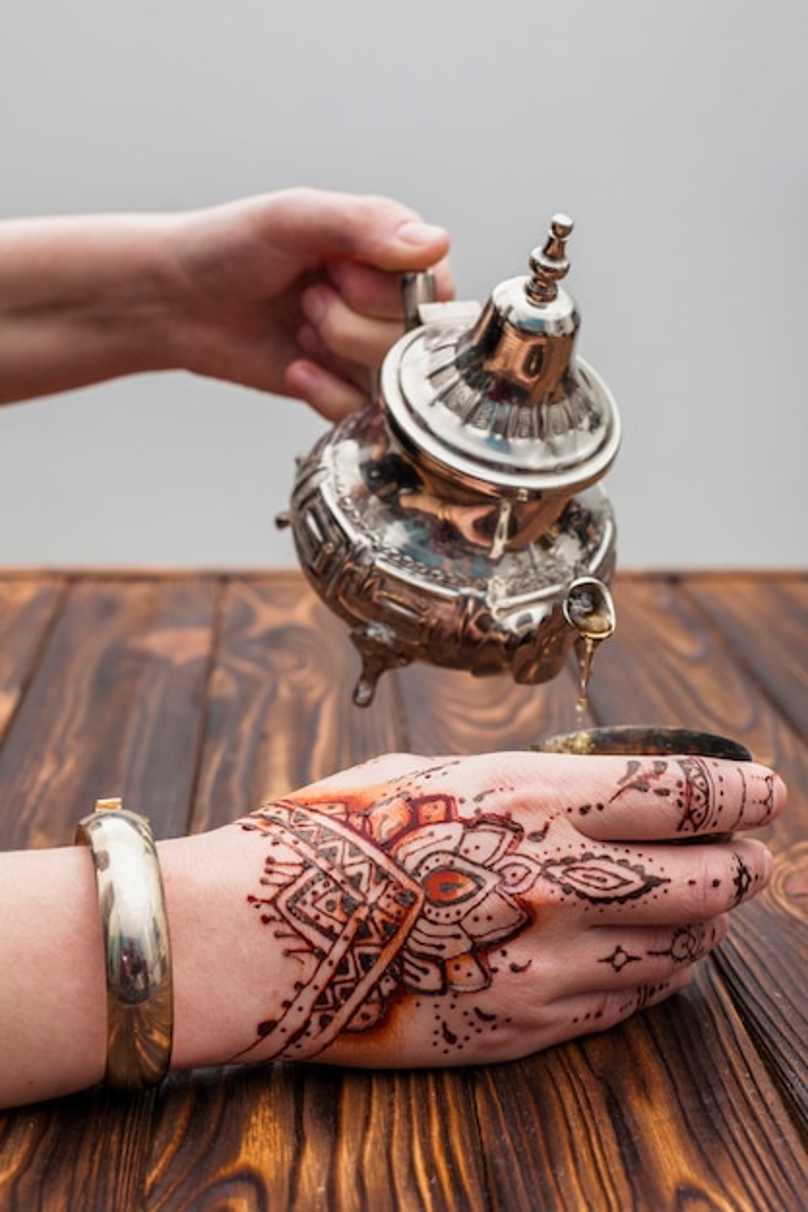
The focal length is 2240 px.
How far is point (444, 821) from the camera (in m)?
0.643
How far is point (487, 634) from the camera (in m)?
0.672
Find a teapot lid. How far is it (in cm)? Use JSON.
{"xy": [504, 388], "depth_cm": 66.4}
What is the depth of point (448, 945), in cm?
63.0
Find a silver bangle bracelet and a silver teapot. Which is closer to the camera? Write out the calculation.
Silver bangle bracelet: at (130, 947), depth ≈ 59.9 cm
Silver teapot: at (471, 490), depth ≈ 66.0 cm
Comparison: 59.9 < 66.0
Closer to the camera: silver bangle bracelet
